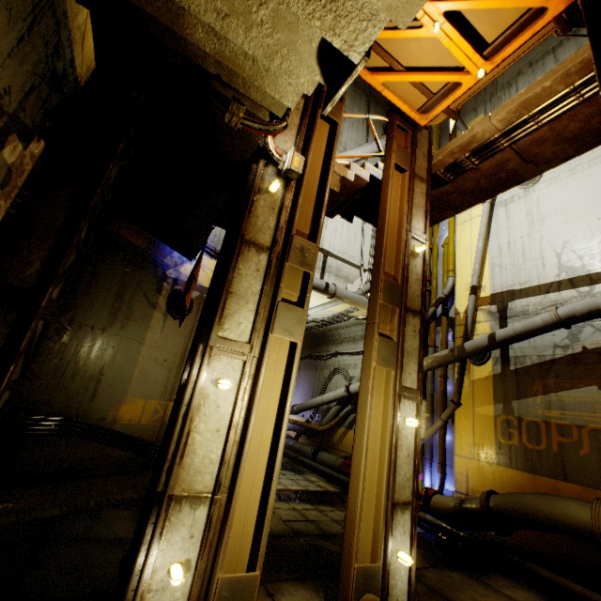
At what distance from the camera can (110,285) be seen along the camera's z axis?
6.47m

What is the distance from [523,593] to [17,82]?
10.2 metres

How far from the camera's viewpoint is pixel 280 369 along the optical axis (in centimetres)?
399

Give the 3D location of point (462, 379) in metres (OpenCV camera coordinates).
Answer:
(5.53, 2.71, 10.25)

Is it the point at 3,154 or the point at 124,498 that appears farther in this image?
the point at 124,498

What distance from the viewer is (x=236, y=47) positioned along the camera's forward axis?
92.6 inches

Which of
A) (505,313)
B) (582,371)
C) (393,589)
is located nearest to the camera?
(393,589)

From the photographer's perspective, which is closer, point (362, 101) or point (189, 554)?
point (189, 554)

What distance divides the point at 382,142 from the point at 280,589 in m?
14.9

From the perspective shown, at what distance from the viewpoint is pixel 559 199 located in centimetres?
971

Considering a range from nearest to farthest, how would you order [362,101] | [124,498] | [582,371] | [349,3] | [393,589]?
1. [349,3]
2. [393,589]
3. [124,498]
4. [582,371]
5. [362,101]

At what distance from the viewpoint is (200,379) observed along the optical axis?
3330 mm

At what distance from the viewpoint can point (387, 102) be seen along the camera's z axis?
16.3 m

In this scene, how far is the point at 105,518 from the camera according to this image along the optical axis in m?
5.52

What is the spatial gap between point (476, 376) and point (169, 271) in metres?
10.2

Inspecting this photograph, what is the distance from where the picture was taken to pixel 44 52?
252cm

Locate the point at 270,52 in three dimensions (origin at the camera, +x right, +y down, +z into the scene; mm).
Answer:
(-208, -1750, 2117)

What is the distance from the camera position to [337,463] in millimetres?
12898

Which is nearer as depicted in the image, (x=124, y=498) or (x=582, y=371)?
(x=124, y=498)

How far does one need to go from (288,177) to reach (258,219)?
91 cm

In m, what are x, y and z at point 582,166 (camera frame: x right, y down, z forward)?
(8.84, -4.19, 9.41)

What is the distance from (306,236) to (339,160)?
8.57 m

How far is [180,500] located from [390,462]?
2.90 meters
